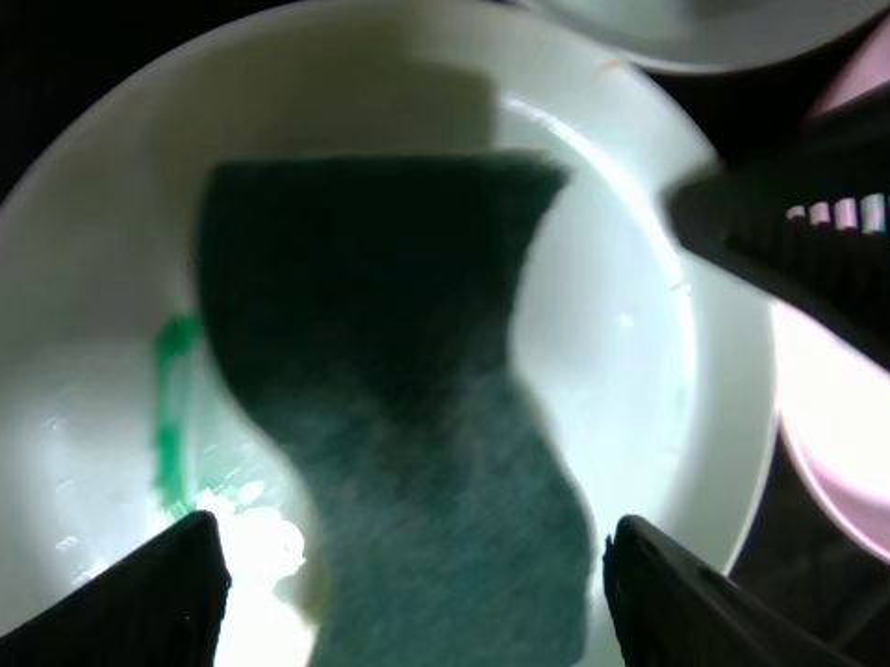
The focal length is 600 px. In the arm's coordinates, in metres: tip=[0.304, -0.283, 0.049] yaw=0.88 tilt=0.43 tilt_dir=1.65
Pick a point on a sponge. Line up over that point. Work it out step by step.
Sponge: pixel (395, 371)
Where the gripper would land: (374, 491)
Offset right in the image ~ 0.004 m
Offset up in the image ~ 0.024 m
Image right, in the arm's axes = (cos(yaw), sin(yaw)) = (cos(0.88), sin(0.88)) = (0.637, 0.771)
Image up, in the arm's axes = (-sin(yaw), cos(yaw)) = (-0.771, 0.637)
Move = offset right * image right + offset up * image up = 0.004 * (0.637, 0.771) + 0.024 * (-0.771, 0.637) = (-0.016, 0.018) m
New position = tip + move = (0.304, -0.283) + (-0.016, 0.018) = (0.288, -0.265) m
Length of the move = sqrt((-0.016)**2 + 0.018**2) = 0.024 m
Lined up to begin with (within 0.02 m)? 0.024 >= 0.02, so no
